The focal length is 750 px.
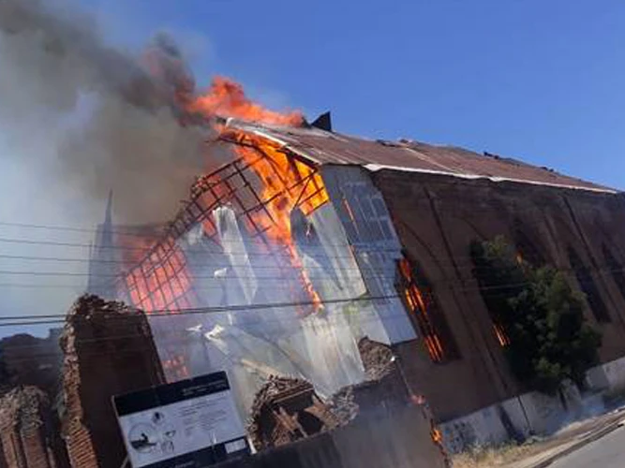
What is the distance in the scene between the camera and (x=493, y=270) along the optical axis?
87.9 ft

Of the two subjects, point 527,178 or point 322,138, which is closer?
point 322,138

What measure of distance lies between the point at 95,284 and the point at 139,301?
268 cm

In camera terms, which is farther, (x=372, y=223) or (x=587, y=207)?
(x=587, y=207)

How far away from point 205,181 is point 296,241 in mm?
4847

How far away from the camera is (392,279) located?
73.9 ft

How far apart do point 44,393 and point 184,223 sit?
10.6 metres

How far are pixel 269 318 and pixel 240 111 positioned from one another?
34.8 feet

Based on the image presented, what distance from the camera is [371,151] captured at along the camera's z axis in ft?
99.7

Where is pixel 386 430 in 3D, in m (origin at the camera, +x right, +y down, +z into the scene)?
(1.62, 4.29, 16.35)

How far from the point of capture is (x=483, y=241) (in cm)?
2796

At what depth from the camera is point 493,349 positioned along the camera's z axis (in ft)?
81.4

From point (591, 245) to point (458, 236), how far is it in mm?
13498

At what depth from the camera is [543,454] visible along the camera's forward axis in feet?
60.8

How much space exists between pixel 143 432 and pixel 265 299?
1033cm

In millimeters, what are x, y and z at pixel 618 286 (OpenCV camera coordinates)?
(15346, 2651, 37682)

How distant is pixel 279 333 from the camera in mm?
23484

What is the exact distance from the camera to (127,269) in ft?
103

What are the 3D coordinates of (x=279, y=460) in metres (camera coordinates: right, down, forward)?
(-0.61, 4.21, 13.83)

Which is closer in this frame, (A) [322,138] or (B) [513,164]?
(A) [322,138]

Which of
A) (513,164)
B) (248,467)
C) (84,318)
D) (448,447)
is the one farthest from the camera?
(513,164)

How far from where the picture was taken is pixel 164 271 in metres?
29.3

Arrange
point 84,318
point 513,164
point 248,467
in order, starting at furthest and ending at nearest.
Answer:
1. point 513,164
2. point 84,318
3. point 248,467
